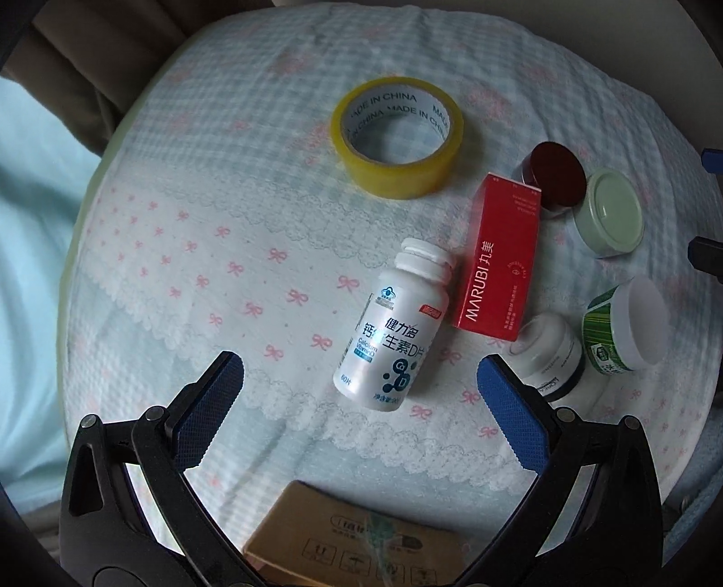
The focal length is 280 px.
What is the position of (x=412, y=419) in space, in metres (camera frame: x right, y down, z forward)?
(0.037, 0.103, 0.179)

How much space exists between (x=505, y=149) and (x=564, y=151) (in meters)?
0.053

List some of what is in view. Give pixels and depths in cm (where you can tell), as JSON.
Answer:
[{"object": "red-lidded jar", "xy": [557, 174], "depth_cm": 15.0}, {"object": "white-lidded green jar", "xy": [626, 328]}, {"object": "small white jar", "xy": [549, 357], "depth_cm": 13.7}, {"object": "white vitamin bottle", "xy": [392, 328], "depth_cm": 15.6}, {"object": "yellow tape roll", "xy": [398, 138], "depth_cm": 20.4}, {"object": "brown cardboard box", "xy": [357, 542]}]

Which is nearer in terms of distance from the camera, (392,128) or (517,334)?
(517,334)

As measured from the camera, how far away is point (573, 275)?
0.568 ft

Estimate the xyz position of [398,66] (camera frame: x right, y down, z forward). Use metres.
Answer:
(0.036, -0.205, 0.212)

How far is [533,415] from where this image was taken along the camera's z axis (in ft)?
0.211

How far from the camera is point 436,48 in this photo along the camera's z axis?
21.0cm

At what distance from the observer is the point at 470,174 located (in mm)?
193

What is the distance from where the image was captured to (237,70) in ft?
0.796

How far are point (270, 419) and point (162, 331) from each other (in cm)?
13.5

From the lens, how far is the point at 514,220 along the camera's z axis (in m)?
0.150

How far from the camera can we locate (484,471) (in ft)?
0.543

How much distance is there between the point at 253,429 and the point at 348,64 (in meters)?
0.348

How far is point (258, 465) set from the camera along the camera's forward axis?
7.26 inches

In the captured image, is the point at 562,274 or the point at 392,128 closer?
the point at 562,274

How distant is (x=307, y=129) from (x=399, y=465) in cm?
28.6

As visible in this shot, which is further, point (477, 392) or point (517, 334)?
point (477, 392)
